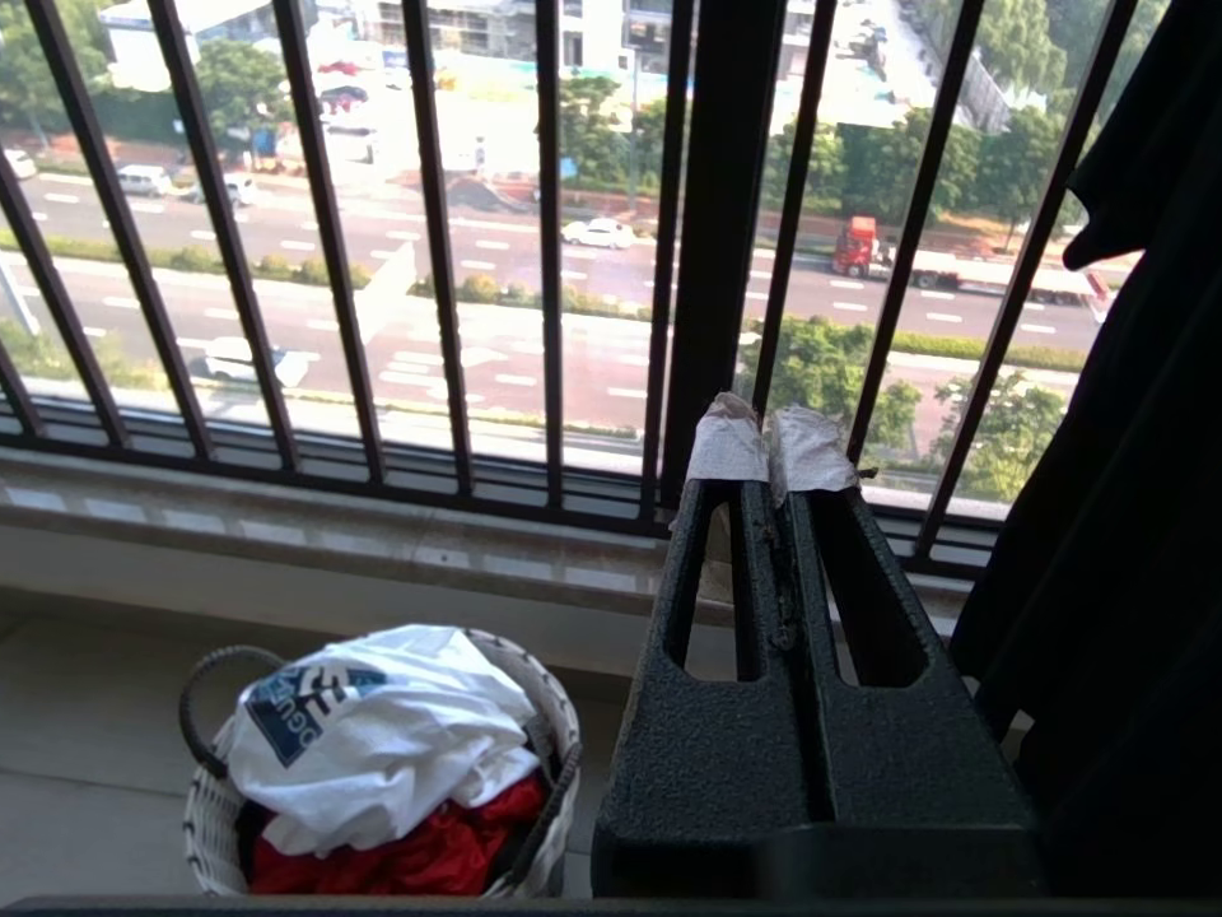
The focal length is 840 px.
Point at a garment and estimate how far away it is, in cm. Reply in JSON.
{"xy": [387, 732], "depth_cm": 76.8}
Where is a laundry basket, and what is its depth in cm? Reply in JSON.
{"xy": [215, 814], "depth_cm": 82.8}
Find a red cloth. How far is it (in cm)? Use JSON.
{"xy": [411, 861], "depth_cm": 75.0}
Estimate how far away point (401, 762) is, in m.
0.763
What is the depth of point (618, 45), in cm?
80.0
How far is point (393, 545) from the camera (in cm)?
115.7
